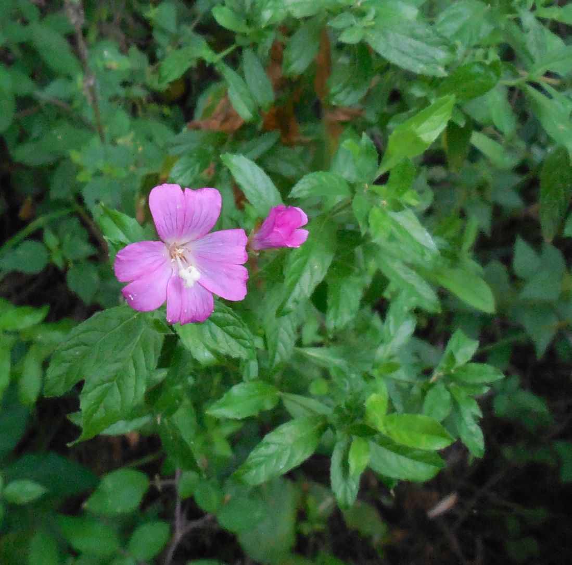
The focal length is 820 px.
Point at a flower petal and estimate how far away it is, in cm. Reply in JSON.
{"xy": [221, 262], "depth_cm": 16.8}
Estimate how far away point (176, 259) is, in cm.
16.7
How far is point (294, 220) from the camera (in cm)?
16.0
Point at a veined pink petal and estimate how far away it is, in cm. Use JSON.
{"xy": [183, 212], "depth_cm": 16.3}
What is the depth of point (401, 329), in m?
0.213
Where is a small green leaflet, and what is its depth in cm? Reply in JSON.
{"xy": [105, 365], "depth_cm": 16.5}
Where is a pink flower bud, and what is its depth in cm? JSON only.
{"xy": [281, 229], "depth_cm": 16.1}
